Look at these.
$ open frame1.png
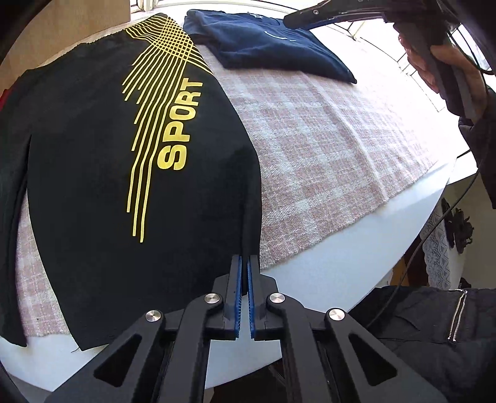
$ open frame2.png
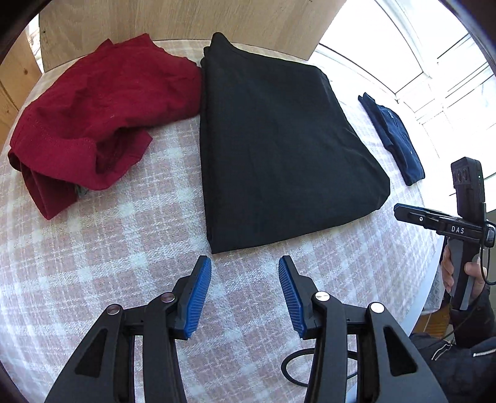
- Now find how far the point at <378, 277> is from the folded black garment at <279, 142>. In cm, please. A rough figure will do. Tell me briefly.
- Just about 21 cm.
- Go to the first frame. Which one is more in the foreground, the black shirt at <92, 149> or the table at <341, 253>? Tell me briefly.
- The black shirt, I think.
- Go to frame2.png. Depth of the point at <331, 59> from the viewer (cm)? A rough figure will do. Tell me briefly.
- Its depth is about 39 cm.
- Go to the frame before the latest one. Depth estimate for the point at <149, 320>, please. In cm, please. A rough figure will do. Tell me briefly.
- Maybe 6 cm.
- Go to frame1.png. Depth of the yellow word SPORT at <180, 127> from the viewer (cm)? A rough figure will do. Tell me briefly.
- Maybe 14 cm.
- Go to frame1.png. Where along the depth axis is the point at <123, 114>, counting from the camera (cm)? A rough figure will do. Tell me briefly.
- 13 cm from the camera.
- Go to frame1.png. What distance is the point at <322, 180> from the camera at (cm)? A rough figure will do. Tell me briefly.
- Looks like 17 cm.
